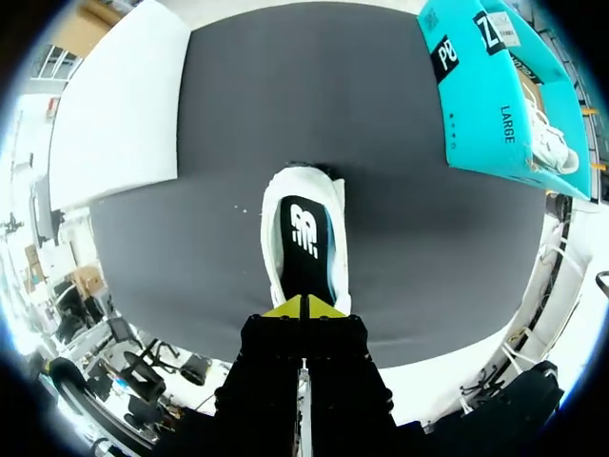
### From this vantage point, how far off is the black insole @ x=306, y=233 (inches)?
7.8

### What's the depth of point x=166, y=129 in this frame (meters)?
0.220

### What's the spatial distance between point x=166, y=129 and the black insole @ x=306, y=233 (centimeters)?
25.3

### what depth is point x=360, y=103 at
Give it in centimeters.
22.3

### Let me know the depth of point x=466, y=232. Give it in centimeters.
24.8

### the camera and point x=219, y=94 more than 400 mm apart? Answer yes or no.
no

